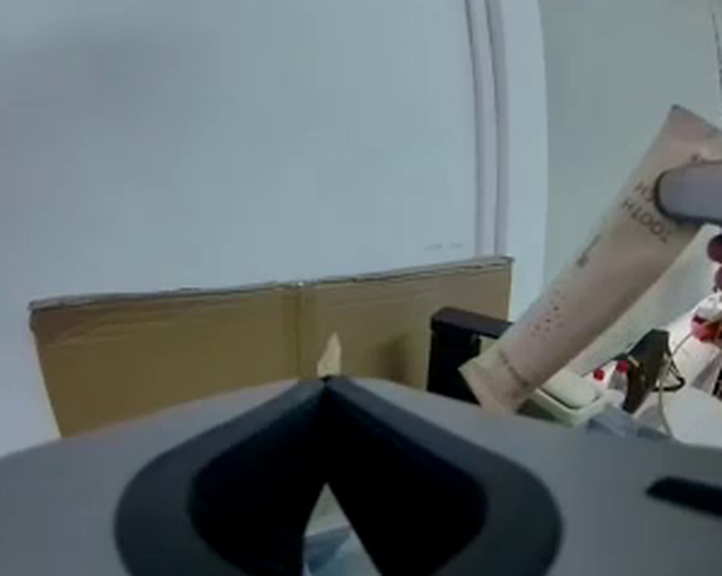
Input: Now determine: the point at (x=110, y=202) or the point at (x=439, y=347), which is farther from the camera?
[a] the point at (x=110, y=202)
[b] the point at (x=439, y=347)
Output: [b]
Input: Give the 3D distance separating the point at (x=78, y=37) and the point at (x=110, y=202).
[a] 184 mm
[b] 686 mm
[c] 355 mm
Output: [a]
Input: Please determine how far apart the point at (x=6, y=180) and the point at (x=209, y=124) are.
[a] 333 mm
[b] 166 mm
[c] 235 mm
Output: [c]
